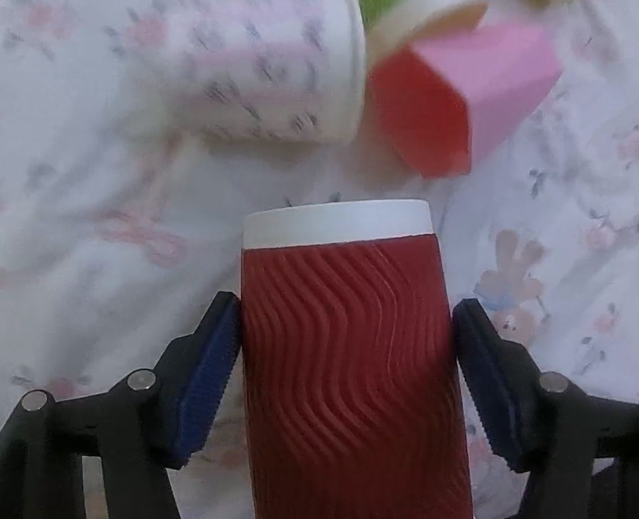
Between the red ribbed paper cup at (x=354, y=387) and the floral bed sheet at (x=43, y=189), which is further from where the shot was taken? The floral bed sheet.
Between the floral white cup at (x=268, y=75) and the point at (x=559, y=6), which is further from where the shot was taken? The point at (x=559, y=6).
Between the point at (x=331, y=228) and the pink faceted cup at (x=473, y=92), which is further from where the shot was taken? The pink faceted cup at (x=473, y=92).
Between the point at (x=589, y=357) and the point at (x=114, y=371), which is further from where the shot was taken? The point at (x=589, y=357).
